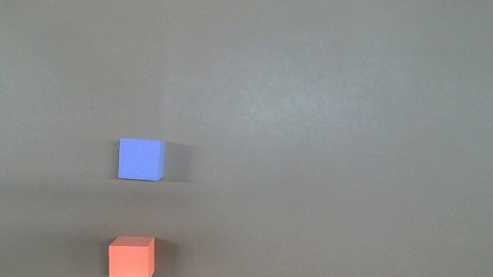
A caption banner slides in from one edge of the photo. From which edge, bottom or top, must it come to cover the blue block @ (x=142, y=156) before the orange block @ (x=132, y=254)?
top

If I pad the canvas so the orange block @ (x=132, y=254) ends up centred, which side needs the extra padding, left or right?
left

